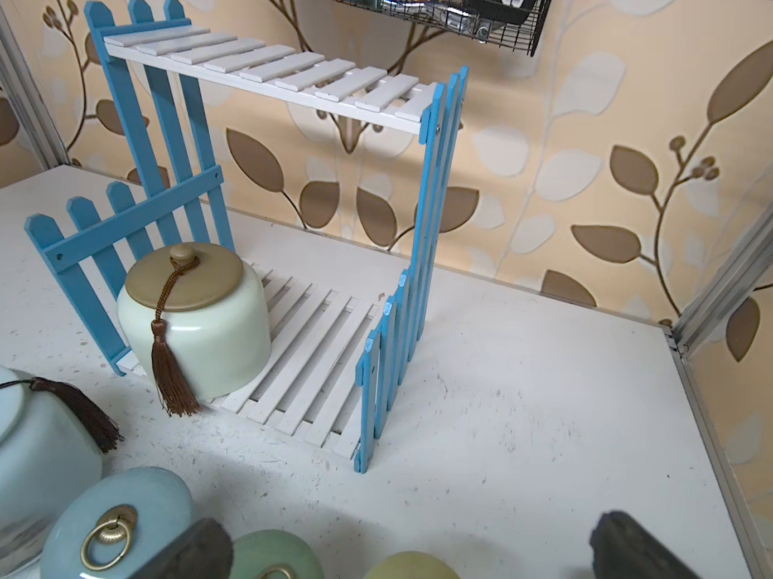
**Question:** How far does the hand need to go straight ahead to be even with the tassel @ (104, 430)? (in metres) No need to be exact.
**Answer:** 0.19

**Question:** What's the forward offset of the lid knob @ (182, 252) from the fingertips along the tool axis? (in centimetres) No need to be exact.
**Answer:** 26

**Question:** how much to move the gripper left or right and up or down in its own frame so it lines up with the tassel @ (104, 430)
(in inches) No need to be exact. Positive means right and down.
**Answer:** (-11, 5)

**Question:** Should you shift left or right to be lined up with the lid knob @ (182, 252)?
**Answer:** left

